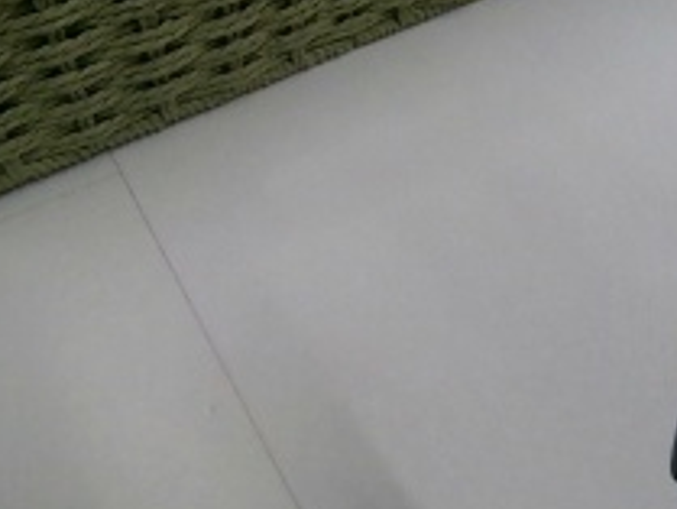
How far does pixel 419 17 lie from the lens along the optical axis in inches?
10.87

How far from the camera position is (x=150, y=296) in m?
0.202

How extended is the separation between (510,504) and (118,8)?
172mm

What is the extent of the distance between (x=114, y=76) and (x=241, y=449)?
0.123 meters

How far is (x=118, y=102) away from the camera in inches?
8.83

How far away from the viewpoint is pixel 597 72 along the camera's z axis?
10.40 inches

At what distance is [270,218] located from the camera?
0.723 feet

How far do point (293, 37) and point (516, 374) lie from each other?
13.7cm

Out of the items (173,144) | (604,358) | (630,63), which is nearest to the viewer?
(604,358)

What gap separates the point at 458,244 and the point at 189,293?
0.081 meters

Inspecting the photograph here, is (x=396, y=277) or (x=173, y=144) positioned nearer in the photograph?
(x=396, y=277)

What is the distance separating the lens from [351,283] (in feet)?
0.676

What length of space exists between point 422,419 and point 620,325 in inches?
2.44

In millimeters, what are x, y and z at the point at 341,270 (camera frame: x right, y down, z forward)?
(0, 5, 209)

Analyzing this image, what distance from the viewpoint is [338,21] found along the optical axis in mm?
258

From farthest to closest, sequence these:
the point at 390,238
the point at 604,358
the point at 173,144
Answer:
1. the point at 173,144
2. the point at 390,238
3. the point at 604,358

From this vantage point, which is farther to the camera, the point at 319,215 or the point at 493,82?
the point at 493,82

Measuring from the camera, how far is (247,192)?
0.745 ft

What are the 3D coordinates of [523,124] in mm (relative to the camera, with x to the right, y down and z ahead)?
(61, -43, 248)

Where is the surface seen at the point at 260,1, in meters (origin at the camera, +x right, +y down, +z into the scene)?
(-0.026, -0.081, 0.231)

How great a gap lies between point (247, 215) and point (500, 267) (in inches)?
3.05

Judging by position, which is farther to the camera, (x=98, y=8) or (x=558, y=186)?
(x=558, y=186)

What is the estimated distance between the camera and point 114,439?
0.571 ft
